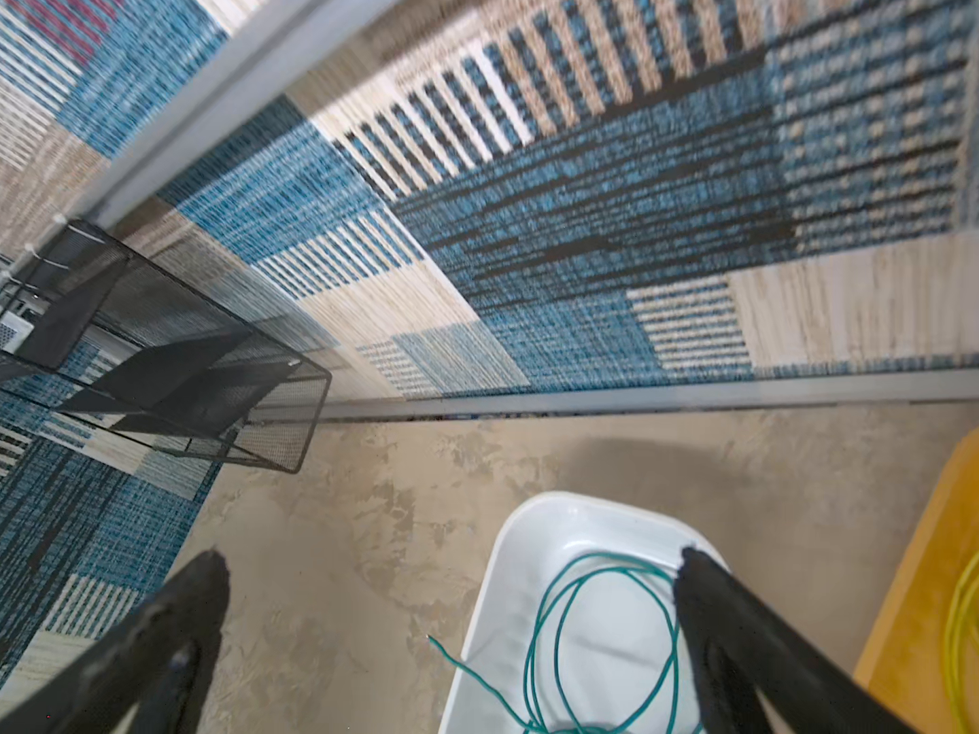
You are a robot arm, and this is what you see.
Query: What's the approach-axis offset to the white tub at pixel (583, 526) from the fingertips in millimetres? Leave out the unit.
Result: 189
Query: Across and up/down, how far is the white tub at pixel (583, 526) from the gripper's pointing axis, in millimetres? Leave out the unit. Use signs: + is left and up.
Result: (-105, -207)
